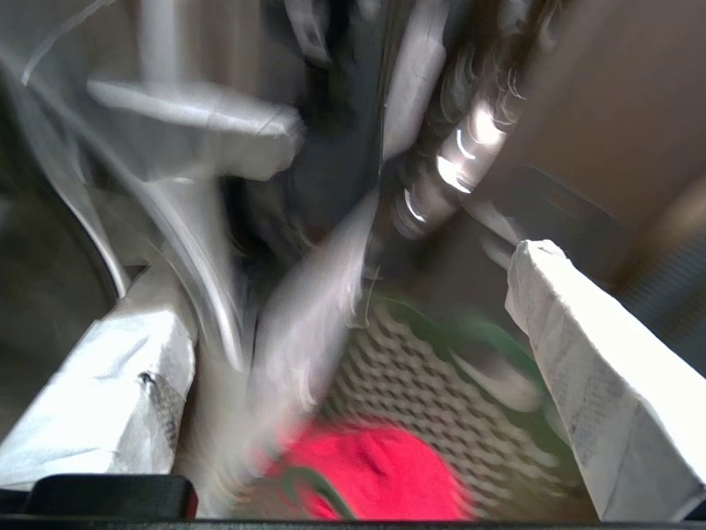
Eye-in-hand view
If I'm looking through this camera, how far away is the spot at pixel x=541, y=482 (metres)?
Roughly 0.555 m.
How far does the spot at pixel x=487, y=495 lie from the point of view of this shot (metres)?
Roughly 0.579 m.
What is the direct line distance between the spot at pixel x=541, y=482 and the spot at pixel x=480, y=494 (metres)?
Roughly 0.073 m.
Depth of the spot at pixel x=480, y=494 from the viewer (metres)?
Roughly 0.582 m.
Depth of the spot at pixel x=370, y=497 from the viewer (metres)?
Roughly 0.583 m.
